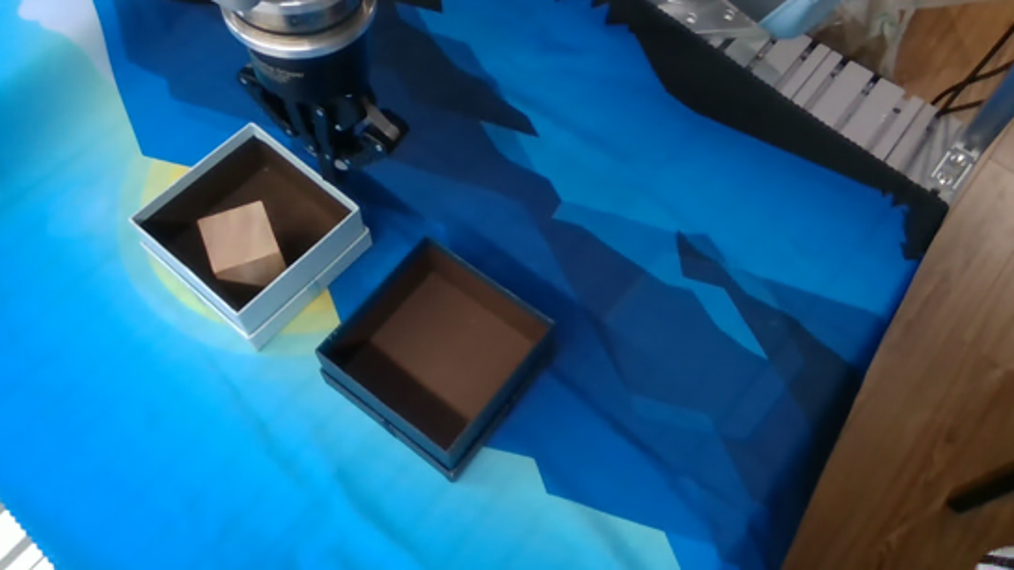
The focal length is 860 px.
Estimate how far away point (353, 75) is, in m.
0.523
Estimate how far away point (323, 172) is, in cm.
63.1
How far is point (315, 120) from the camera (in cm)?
56.0
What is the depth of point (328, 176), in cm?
63.1
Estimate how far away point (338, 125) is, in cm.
56.7
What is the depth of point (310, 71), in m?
0.502
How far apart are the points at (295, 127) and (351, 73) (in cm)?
8.7
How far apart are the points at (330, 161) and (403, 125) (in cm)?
7.5
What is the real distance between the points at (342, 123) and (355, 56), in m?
0.061
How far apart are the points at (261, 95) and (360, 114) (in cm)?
8.8
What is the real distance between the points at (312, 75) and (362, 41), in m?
0.038
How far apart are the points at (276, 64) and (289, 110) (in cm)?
7.8
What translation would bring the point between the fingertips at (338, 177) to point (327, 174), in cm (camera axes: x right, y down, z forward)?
-0.5, -0.2, -1.7
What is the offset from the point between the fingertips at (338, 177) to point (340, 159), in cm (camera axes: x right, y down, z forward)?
0.9, -1.1, -3.9
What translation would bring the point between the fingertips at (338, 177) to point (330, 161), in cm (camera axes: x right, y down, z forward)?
0.3, -0.9, -4.1
